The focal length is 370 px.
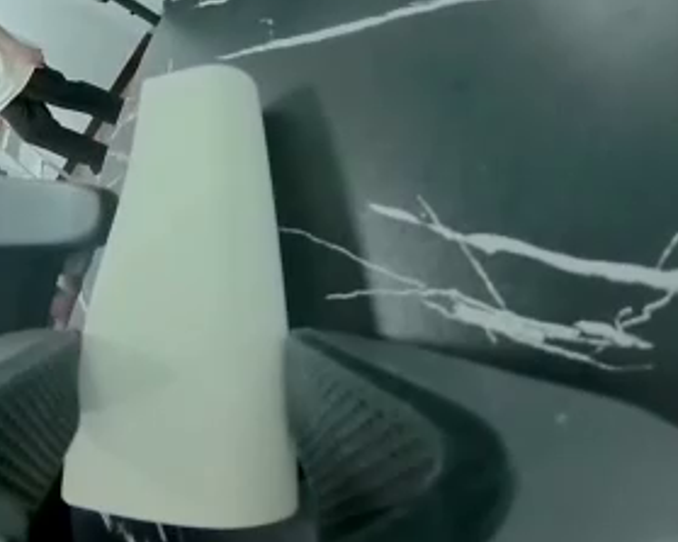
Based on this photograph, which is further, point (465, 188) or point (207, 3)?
point (207, 3)

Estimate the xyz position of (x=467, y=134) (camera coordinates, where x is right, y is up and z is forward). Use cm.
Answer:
(4.2, 3.9, 11.6)

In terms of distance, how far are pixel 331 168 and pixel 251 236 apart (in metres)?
0.041

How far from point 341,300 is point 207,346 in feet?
0.150

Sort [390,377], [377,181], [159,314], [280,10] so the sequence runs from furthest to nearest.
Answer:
[280,10] → [377,181] → [159,314] → [390,377]

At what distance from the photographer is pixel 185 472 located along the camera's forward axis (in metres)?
0.104

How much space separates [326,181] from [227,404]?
86 millimetres

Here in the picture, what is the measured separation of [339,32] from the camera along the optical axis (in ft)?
0.492

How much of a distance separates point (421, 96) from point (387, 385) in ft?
0.306

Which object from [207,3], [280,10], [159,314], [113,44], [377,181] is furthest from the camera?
[113,44]

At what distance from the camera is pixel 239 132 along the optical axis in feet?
0.439

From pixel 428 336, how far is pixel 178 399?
74mm

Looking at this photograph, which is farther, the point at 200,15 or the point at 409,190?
the point at 200,15

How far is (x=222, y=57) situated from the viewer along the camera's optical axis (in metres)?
0.199

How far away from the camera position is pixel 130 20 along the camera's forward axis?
5.494 ft

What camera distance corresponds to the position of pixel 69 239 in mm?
106

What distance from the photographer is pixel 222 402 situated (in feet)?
0.369

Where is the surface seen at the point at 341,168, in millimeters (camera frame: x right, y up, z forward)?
(2, 37, 139)

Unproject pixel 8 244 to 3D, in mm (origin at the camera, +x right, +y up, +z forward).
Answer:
(-116, 1, 98)

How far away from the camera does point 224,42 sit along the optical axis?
20.1cm

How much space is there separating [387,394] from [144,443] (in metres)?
0.073

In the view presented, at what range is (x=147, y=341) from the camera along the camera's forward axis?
0.108m

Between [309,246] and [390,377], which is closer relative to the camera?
[390,377]
